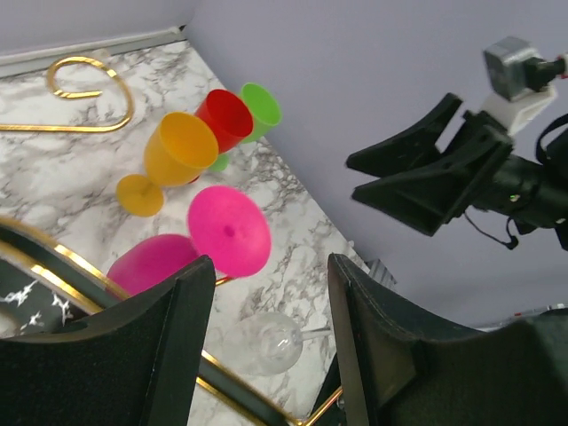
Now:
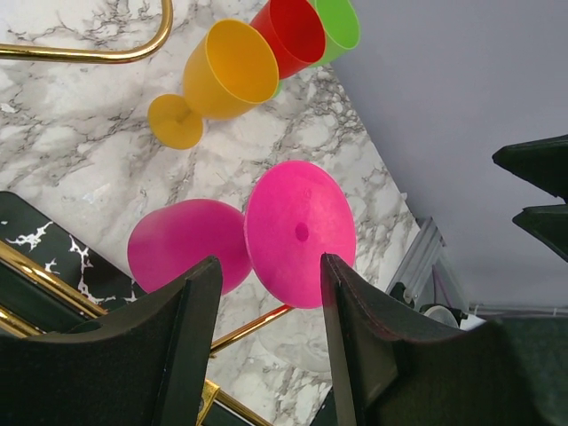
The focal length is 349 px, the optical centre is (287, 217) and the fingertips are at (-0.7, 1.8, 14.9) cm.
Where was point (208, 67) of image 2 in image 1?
[161, 145]
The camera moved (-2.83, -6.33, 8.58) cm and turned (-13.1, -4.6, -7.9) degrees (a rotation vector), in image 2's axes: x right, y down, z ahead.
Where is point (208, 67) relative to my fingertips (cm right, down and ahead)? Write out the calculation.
Same point in image 1: (161, 145)
Lens distortion: small
With the camera's turn undone = (161, 145) rotated by (13.1, 4.6, 7.9) degrees = (200, 43)
Disparity in y = 43 - 67 = -24 px
Pixels from centre = 43 - 217 = -174 px
Depth = (focal length × move down - pixels from centre × move ahead) / disparity = (349 × (-6.33) - (-174) × 8.58) / (-24) = (-2209.17 - (-1492.92)) / (-24) = -716.25 / (-24) = 29.8 cm
Right of the camera ≈ -6.9 cm
Down from the camera ≈ -13.0 cm
Offset = (right, down, depth) - fingertips = (-6.9, -13.0, 29.8) - (-0.7, 1.8, 14.9) = (-6.2, -14.8, 14.9) cm
Would closing now pinch that exact spot? no
